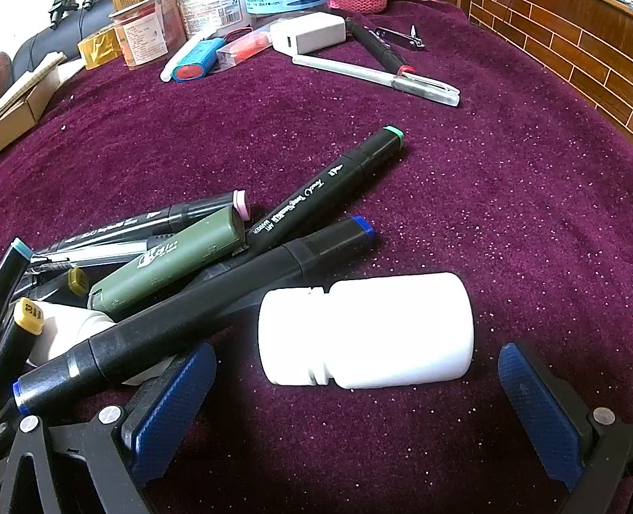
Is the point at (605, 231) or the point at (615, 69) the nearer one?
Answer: The point at (605, 231).
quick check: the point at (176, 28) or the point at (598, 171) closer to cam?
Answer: The point at (598, 171).
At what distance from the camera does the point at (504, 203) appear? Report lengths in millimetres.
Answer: 141 mm.
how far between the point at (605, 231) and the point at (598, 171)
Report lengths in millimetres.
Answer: 40 mm.
